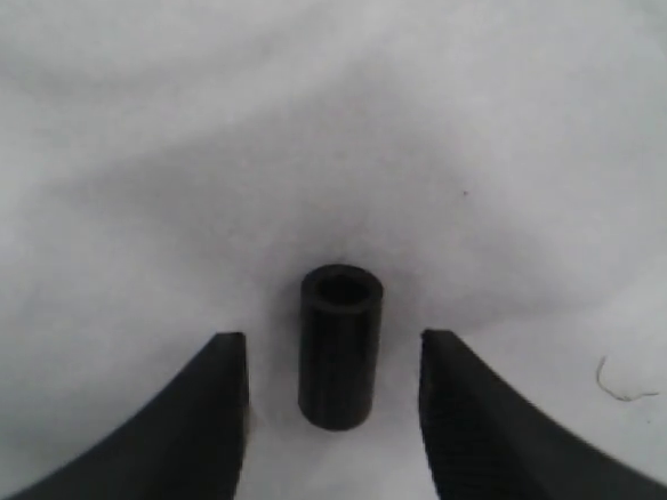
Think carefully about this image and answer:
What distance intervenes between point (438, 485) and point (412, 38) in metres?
0.088

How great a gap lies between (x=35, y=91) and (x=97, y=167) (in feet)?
0.060

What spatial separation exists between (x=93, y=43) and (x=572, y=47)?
0.322 feet

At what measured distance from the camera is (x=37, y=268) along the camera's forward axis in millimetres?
128

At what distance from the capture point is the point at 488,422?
0.270 feet

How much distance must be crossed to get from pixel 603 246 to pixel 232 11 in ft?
0.349

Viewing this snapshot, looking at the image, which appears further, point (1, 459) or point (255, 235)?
point (1, 459)

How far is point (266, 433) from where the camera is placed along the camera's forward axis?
16.3cm

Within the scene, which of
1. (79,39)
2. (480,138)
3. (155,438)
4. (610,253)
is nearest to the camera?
(155,438)

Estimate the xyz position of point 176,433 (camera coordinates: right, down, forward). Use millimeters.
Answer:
(-22, 25, 80)

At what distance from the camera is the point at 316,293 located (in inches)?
4.95

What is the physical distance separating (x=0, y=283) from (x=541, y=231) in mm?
129

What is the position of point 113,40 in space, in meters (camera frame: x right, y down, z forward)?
(-0.042, -0.040, 0.107)

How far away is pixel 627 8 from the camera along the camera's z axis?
0.117 m

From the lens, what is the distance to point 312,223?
5.19 inches

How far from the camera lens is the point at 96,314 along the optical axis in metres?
0.136

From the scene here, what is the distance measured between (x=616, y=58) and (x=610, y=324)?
7.4 cm

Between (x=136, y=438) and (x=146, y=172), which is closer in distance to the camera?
(x=136, y=438)

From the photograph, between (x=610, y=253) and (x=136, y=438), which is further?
(x=610, y=253)

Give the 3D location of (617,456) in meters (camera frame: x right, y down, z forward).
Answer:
(0.091, 0.066, 0.187)

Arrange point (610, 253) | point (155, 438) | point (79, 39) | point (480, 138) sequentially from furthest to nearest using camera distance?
point (610, 253) → point (480, 138) → point (79, 39) → point (155, 438)

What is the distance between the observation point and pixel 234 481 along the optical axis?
0.108m

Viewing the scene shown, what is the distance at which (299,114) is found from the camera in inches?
4.68
